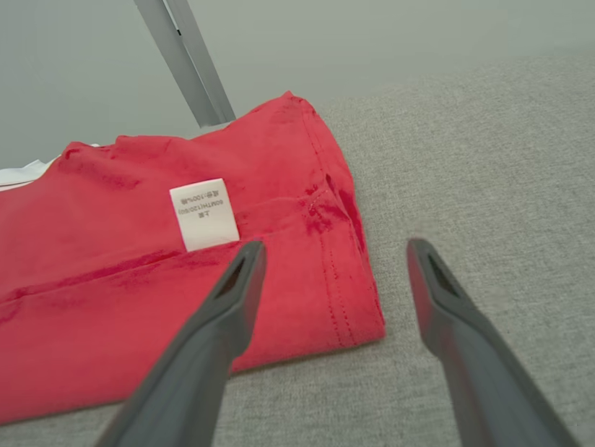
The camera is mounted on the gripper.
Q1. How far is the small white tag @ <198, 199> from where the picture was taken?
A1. About 17.6 cm

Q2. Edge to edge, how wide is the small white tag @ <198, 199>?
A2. About 2.7 cm

